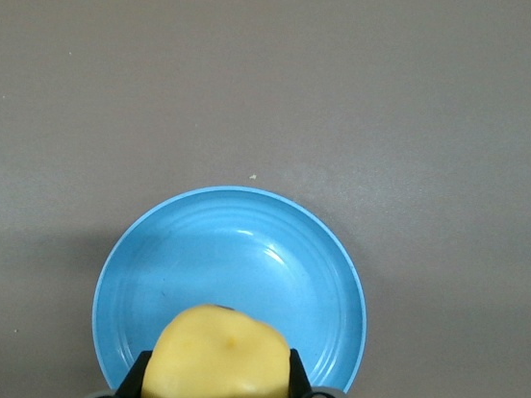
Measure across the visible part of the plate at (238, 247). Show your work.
True size: about 18.8 cm
Edge pixels: (96, 286), (361, 288)
Size in the image = sqrt((361 - 96)^2 + (288 - 286)^2) = 265 px
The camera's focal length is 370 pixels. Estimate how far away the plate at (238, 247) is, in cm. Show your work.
Depth = focal length * true size / size in the image = 370 * 18.8 / 265 = 26.2 cm
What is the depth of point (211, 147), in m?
0.29
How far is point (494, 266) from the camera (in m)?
0.28
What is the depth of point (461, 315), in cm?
28.3
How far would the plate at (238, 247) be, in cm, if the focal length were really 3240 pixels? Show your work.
Depth = focal length * true size / size in the image = 3240 * 18.8 / 265 = 229.9 cm
